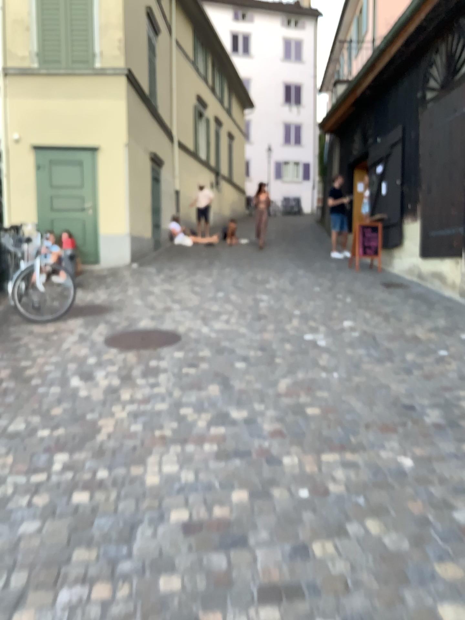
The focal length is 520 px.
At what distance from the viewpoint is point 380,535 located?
214 centimetres

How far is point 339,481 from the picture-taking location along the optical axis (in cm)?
254

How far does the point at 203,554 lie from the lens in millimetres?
2010

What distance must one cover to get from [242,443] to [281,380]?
114 centimetres

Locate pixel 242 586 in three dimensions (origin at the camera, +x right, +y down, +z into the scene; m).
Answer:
(0.04, 1.00, 1.85)

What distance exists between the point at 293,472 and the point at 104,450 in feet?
3.38

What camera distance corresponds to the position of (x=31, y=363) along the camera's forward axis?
4367 mm

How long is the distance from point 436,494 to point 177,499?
1.20 metres

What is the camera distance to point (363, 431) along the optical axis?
10.2 ft

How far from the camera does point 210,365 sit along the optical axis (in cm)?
438

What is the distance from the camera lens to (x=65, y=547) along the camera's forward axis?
6.76 feet

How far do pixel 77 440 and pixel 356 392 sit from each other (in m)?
1.94

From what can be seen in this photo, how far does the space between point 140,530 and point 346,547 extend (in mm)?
832

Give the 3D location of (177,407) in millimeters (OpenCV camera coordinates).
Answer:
(-363, 688, 3480)

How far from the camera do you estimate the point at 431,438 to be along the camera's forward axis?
302 centimetres

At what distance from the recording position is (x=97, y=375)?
4102 mm

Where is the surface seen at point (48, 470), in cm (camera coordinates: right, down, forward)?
(-93, 85, 266)
